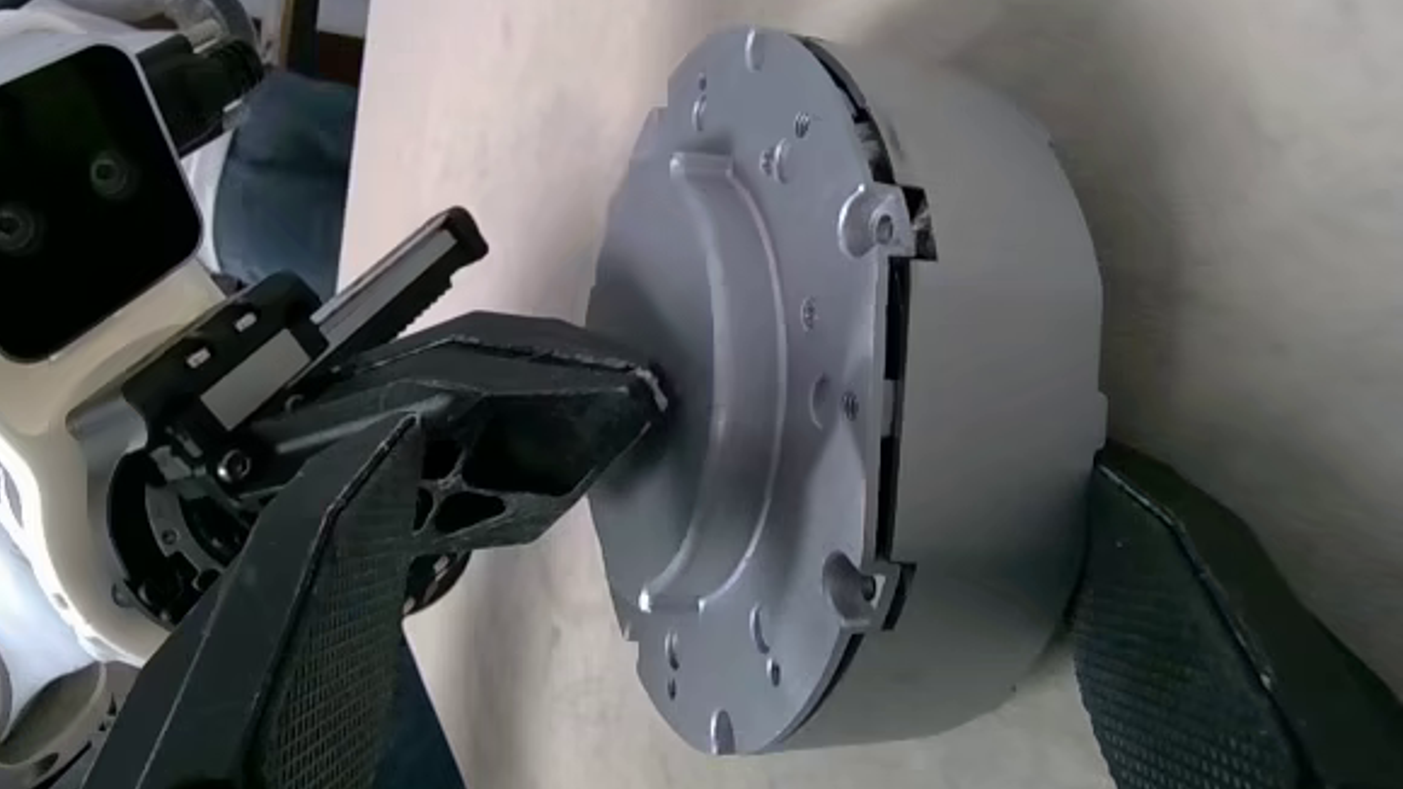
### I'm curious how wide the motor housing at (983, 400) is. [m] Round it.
My estimate is 0.05 m.

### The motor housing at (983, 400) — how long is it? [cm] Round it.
Roughly 7 cm at its longest.

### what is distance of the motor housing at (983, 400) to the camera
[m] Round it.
Around 0.09 m.

